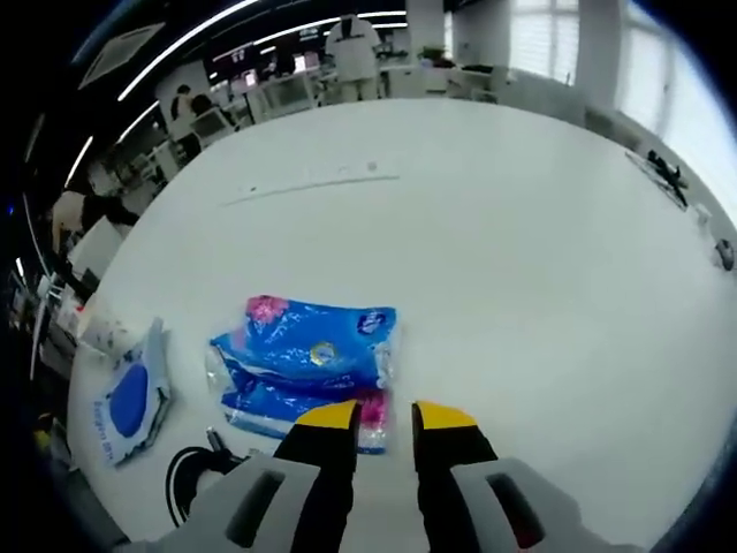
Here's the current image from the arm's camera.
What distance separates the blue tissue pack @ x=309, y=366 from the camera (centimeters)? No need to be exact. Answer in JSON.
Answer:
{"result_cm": 15}
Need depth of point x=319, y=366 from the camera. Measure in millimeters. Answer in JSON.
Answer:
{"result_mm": 150}
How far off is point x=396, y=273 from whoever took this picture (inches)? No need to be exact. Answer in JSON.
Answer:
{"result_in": 9}
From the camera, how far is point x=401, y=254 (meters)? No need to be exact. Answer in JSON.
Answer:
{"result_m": 0.23}
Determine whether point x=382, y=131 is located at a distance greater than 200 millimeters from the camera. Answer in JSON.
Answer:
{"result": true}
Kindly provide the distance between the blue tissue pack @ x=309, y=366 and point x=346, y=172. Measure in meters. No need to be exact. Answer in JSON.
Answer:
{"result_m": 0.30}
